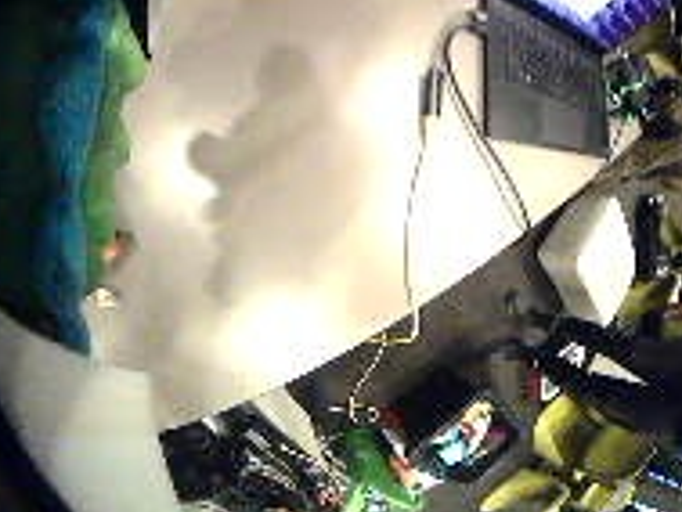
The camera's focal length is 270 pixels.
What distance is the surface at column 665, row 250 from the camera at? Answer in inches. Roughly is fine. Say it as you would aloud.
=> fifty-four inches
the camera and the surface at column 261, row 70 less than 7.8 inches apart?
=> no
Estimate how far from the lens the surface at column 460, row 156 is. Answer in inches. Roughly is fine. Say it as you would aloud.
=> twelve inches
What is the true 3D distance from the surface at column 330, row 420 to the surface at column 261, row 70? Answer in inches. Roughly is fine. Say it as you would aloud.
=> fifty inches
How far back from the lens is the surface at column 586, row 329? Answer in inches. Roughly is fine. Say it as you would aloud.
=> thirty-six inches
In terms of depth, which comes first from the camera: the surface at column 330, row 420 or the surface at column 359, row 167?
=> the surface at column 359, row 167
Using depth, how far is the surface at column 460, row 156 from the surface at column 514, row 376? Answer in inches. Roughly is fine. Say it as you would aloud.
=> sixty inches
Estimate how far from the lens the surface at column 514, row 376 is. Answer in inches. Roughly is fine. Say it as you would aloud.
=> fifty-two inches
